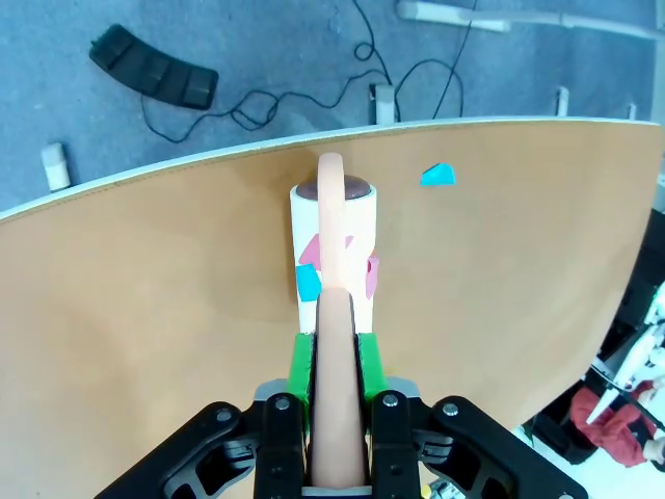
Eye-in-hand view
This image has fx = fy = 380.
Input: Please compute the straight-line distance between the spot at pixel (56, 349) and the lint roller near (360, 224).
Output: 0.203 meters
Input: Find the distance between the spot at pixel (586, 208) and the table near (156, 311).
Output: 0.464 meters
Input: How far off is the table near (156, 311) from whoever took this picture?
Output: 0.211 meters
Input: Say how far the spot at pixel (635, 292) is from the blue scrap near (436, 175).
Output: 1.644 meters
Input: What's the distance from my viewpoint to the blue scrap near (436, 175)?
Output: 0.257 meters
Input: i need the depth for the spot at pixel (559, 19)
Output: 0.717 meters
